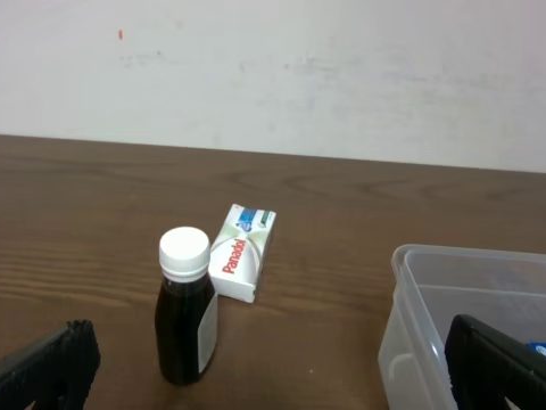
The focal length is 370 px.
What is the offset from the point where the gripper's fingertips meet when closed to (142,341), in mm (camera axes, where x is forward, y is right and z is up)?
(192, -99, -73)

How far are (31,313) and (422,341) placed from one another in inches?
11.73

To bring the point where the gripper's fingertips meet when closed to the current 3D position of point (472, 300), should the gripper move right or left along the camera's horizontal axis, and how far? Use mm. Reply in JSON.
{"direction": "right", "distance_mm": 147}

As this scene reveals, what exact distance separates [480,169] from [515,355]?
65.2cm

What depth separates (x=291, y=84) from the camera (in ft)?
1.834

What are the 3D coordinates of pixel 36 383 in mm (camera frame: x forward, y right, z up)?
(71, -47, -35)

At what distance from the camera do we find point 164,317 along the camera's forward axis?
223 mm

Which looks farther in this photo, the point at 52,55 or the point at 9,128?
the point at 9,128

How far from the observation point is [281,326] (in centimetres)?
31.3

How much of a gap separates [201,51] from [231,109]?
9.5cm

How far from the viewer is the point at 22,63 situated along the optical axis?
0.538m

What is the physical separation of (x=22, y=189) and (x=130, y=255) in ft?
0.686

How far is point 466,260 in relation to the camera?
0.252 meters

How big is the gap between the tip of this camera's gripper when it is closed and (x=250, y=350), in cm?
21.1

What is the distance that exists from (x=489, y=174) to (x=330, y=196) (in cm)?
30.8

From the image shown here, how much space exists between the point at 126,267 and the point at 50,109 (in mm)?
371

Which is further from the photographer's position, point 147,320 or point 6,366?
point 147,320

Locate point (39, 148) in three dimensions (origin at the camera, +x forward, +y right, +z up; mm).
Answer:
(566, -367, 88)

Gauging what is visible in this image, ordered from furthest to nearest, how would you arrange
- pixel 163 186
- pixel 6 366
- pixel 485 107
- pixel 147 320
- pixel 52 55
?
pixel 485 107 → pixel 52 55 → pixel 163 186 → pixel 147 320 → pixel 6 366

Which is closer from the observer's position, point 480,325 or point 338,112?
point 480,325

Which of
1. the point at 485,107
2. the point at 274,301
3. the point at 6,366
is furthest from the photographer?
the point at 485,107

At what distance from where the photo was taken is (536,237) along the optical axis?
0.471m

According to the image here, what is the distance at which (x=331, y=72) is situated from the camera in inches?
21.62

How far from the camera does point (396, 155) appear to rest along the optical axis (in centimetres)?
62.2

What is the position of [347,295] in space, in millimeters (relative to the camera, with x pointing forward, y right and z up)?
(353, 71, -86)

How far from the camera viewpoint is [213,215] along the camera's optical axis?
449mm

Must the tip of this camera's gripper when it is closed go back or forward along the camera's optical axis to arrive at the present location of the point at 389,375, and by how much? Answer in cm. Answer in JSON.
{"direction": "forward", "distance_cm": 16.6}
